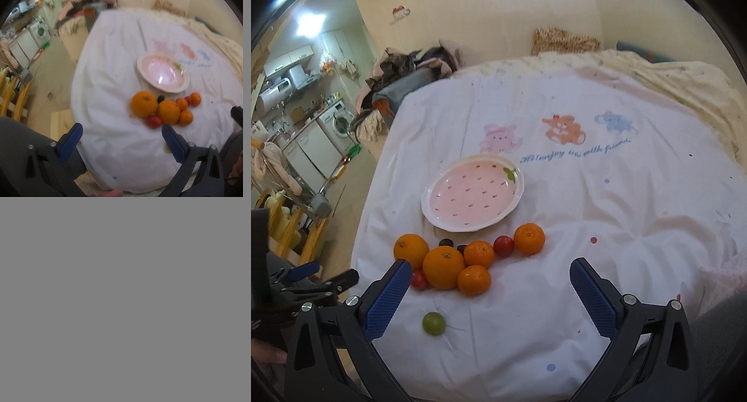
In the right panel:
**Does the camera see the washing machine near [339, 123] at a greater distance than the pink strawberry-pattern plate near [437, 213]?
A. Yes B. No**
A

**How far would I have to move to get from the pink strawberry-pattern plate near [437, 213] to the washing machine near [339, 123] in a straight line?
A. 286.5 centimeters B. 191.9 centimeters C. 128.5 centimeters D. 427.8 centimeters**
A

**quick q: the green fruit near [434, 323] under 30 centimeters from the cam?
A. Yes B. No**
A

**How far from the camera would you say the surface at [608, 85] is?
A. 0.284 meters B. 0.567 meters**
B

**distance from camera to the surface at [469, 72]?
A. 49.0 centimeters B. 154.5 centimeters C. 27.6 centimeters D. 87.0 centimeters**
D

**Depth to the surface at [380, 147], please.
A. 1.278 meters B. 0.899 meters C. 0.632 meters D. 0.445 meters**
B

